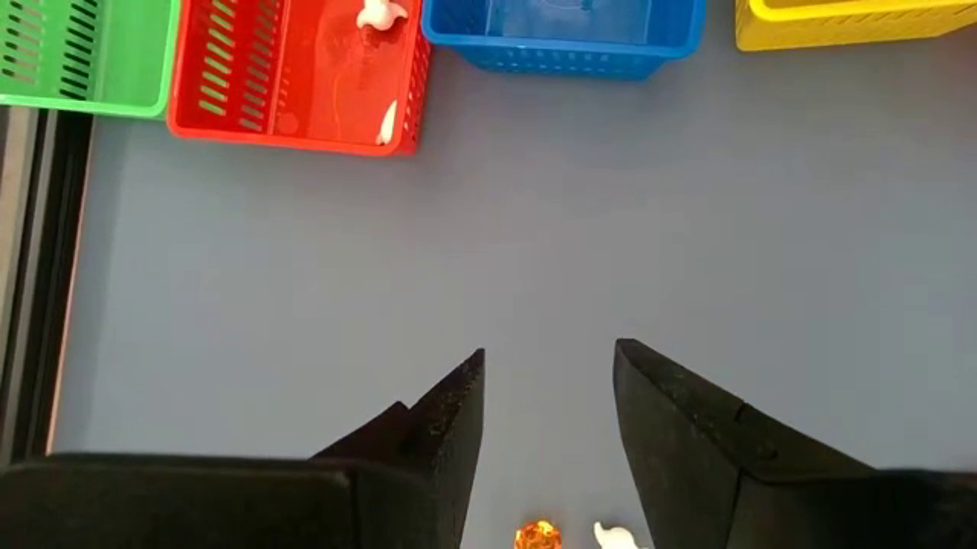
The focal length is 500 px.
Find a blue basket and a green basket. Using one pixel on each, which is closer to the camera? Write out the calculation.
Blue basket: at (649, 23), depth ≈ 24.6 cm
Green basket: at (86, 58), depth ≈ 28.4 cm
Depths: 24.6 < 28.4
Answer: blue basket
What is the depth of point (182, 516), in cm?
3.6
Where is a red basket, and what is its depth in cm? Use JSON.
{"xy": [290, 81], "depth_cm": 27.3}
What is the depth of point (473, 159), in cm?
26.0
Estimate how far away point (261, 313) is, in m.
0.28
